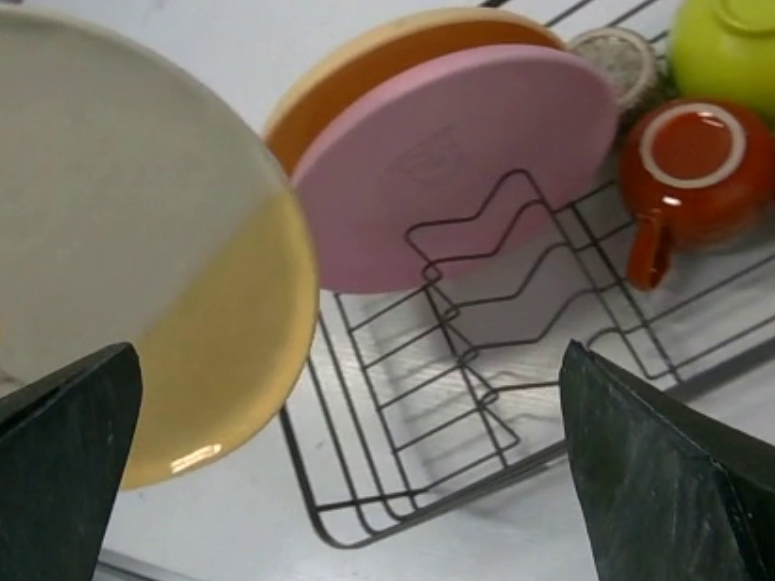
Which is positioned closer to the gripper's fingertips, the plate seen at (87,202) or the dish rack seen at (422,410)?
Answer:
The plate.
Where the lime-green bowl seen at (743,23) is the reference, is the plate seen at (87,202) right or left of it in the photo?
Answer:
Left.
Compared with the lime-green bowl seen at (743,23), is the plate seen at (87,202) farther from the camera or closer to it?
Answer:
Closer.
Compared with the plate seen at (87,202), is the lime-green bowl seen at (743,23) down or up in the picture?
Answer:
Up.
